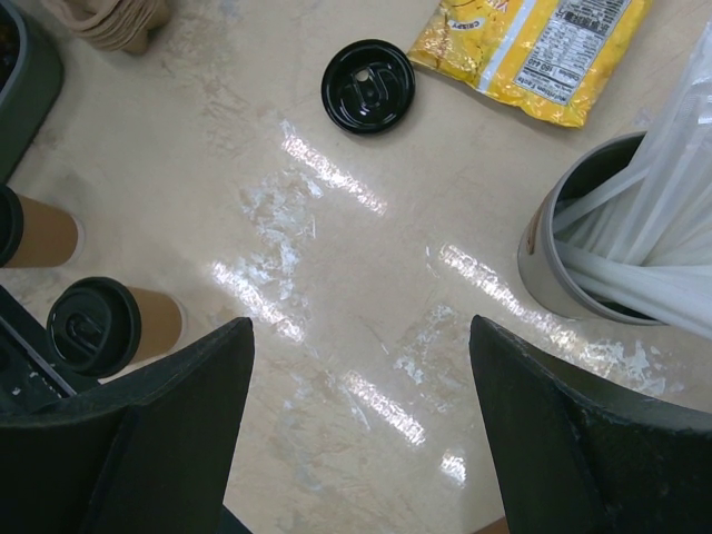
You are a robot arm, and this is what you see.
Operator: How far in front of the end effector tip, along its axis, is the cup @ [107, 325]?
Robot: 4.4 in.
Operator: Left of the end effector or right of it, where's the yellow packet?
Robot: Right.
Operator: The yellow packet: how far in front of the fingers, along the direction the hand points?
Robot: 11.8 in.
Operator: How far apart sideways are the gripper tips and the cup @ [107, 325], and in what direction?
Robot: Left by 8.3 in.
